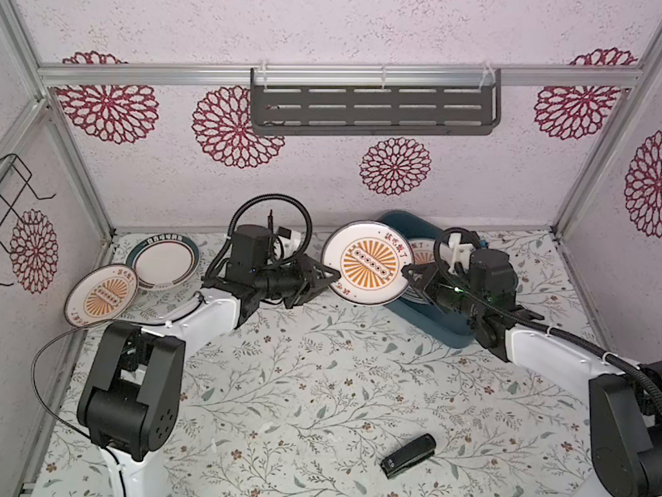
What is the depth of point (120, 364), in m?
0.53
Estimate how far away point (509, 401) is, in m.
0.95
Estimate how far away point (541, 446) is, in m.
0.89
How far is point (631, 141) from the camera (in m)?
1.03
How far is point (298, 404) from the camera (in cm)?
93.9
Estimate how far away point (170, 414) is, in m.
0.55
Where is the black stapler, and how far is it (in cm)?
(423, 448), 84.8 cm
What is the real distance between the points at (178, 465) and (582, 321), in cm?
90.5
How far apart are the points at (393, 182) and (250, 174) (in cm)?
35.6
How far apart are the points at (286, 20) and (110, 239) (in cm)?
72.2
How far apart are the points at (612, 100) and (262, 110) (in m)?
0.75
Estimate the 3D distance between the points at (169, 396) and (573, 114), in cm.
101.8
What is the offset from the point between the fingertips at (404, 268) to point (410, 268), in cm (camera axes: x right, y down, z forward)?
0.7, -0.1, -1.4
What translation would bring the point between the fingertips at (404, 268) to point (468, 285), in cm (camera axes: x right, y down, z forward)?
7.0, 2.9, -15.7
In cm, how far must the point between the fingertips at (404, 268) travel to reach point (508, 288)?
23.0
